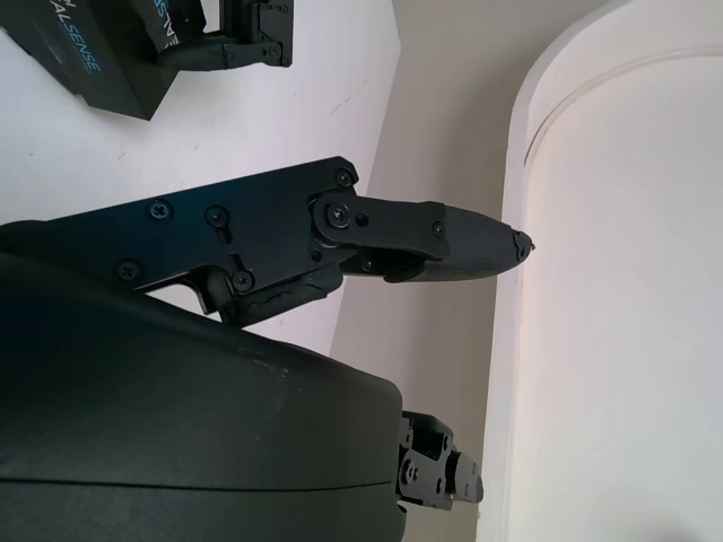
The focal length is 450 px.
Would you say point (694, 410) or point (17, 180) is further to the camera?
point (694, 410)

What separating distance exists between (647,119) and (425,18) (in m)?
0.565

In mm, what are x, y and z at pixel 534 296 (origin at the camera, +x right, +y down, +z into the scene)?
(299, 44, 810)

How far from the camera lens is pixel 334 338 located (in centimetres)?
86.4

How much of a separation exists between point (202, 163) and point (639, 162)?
0.815 meters

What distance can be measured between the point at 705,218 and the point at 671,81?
0.327 metres

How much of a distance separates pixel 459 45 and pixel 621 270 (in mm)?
633

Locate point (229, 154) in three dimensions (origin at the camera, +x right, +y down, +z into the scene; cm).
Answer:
(-14.0, -11.7, 43.9)

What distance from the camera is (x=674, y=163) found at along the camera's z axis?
2.699 feet

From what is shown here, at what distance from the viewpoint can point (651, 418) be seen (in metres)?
0.665

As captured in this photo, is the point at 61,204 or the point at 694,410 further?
the point at 694,410

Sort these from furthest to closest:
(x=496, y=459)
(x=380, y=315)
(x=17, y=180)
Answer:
(x=380, y=315) > (x=496, y=459) > (x=17, y=180)

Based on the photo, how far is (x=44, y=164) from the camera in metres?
0.261

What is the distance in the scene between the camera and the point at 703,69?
0.883 meters

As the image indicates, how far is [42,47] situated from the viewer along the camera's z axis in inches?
9.15

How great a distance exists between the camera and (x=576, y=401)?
27.96 inches

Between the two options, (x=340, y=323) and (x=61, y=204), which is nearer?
(x=61, y=204)

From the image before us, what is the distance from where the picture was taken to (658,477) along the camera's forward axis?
63.3cm

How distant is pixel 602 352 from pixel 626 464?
6.69 inches

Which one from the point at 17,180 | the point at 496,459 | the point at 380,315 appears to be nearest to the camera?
the point at 17,180

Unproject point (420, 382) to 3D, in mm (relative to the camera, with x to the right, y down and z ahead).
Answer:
(89, 196, 792)

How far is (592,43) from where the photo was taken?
0.890 m

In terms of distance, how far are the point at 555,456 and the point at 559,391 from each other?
102 mm
